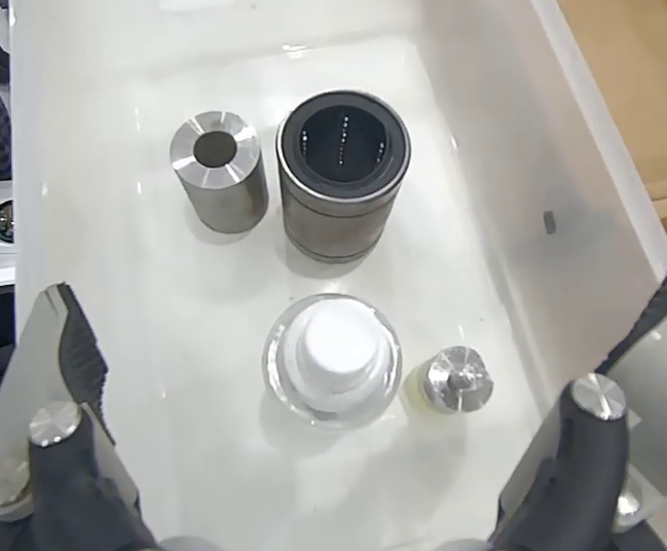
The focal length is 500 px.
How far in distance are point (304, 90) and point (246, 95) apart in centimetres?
3.3

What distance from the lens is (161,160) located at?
26.1 cm

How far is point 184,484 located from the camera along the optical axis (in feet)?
0.719

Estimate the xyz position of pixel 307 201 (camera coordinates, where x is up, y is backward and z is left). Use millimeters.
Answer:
(27, -186, 12)

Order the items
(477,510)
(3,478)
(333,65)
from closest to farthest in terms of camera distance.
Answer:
(3,478) → (477,510) → (333,65)

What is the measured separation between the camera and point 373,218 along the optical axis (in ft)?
0.662

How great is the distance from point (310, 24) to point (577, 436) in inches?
10.13

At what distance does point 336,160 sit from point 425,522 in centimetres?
16.7

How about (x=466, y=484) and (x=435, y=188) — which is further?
(x=435, y=188)

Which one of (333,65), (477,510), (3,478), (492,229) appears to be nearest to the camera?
(3,478)

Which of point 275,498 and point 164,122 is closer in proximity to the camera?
point 275,498

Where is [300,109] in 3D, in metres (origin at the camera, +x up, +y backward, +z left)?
(0.066, -0.193, 0.015)

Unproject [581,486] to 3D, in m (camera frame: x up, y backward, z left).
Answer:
(-0.032, -0.072, -0.036)

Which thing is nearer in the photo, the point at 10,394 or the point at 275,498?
the point at 10,394

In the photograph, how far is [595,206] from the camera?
16.8 cm

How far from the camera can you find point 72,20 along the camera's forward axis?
226 mm

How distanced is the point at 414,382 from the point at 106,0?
0.761 feet

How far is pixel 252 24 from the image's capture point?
259 mm

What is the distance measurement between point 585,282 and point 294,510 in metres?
0.154

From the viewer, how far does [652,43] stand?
0.292 meters

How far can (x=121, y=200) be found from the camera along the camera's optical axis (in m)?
0.253

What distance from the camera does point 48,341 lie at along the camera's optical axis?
0.333 ft

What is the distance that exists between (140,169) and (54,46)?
80 mm
